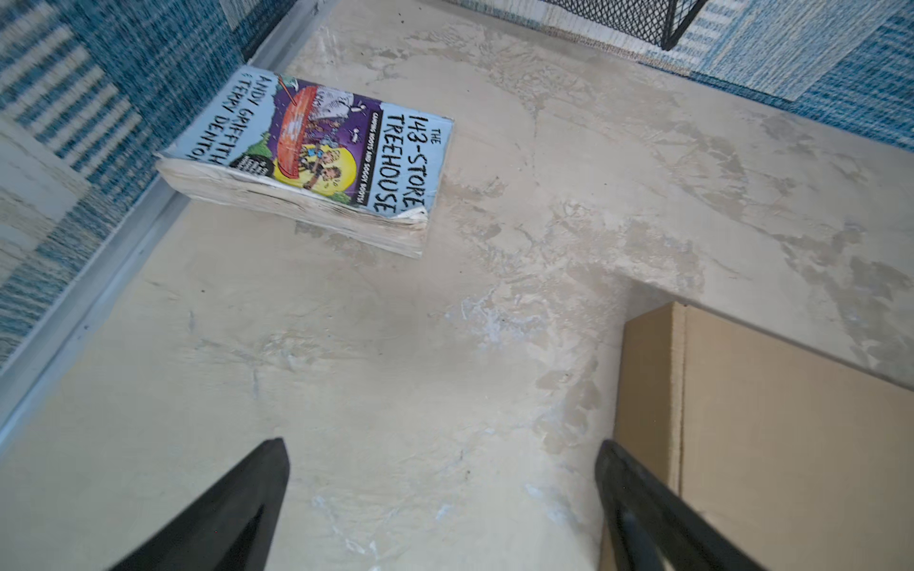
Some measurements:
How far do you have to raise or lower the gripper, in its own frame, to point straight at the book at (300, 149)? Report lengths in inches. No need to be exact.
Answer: Go 2 in up.
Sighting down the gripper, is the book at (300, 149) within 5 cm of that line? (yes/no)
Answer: no
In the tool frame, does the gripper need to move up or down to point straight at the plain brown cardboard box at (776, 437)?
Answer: Shift down.
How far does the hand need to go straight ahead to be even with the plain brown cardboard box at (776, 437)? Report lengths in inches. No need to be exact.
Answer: Roughly 2 in.
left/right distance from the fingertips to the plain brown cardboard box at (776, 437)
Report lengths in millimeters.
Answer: From here, 192 mm to the right.
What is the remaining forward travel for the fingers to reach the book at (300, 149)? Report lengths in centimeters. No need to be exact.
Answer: The book at (300, 149) is 21 cm ahead.
